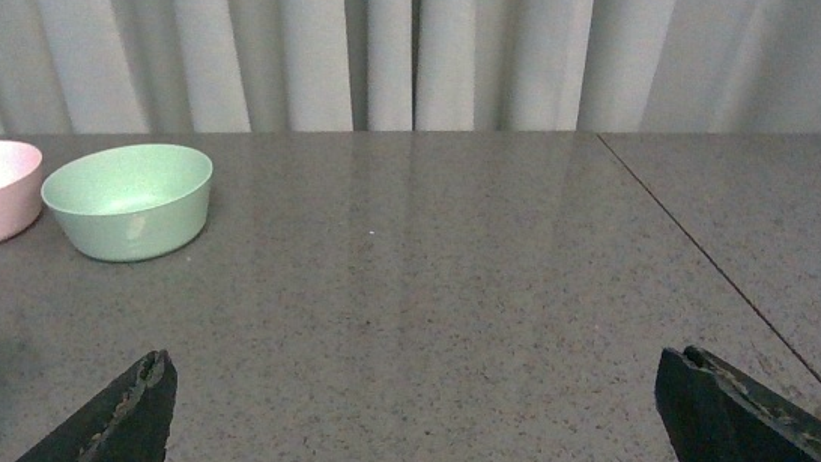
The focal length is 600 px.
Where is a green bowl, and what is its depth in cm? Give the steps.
Position in the image: (131, 221)
Edges: (58, 220), (209, 186)
Apparent size = √((209 − 58)² + (220 − 186)²) = 155 px
Real size ≈ 10.0 cm
Distance = focal length × real size ÷ apparent size = 600 × 10.0 ÷ 155 = 38.7 cm
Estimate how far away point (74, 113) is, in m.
0.627
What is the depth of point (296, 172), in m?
0.543
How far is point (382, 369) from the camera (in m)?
0.318
